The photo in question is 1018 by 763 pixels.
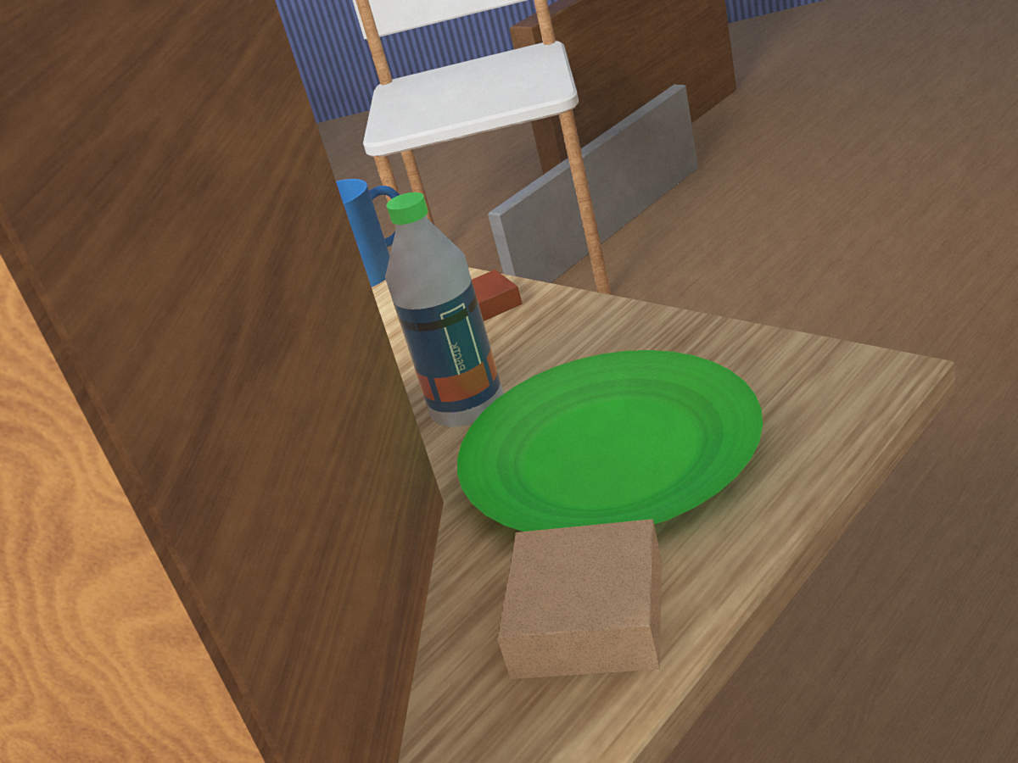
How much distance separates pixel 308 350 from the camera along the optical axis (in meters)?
0.641

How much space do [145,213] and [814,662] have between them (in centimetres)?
126.5

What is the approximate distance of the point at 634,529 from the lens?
74.8 cm

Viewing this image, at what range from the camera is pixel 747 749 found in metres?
1.431

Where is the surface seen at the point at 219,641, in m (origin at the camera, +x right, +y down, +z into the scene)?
(-0.122, 0.110, 0.483)

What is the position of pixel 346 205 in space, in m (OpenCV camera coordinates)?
(-0.168, -0.182, 1.186)

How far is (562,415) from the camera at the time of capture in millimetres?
938

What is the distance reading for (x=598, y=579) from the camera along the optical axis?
71.6 centimetres

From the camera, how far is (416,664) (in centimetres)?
74.5

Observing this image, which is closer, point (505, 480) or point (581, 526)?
point (581, 526)

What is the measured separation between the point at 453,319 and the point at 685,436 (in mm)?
206

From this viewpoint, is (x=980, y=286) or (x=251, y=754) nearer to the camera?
(x=251, y=754)

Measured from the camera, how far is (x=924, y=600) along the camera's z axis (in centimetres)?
156.7

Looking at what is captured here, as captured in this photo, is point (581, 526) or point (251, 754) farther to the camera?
point (581, 526)

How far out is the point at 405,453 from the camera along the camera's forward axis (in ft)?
2.625

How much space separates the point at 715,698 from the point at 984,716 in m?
0.328

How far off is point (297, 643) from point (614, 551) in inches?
9.65
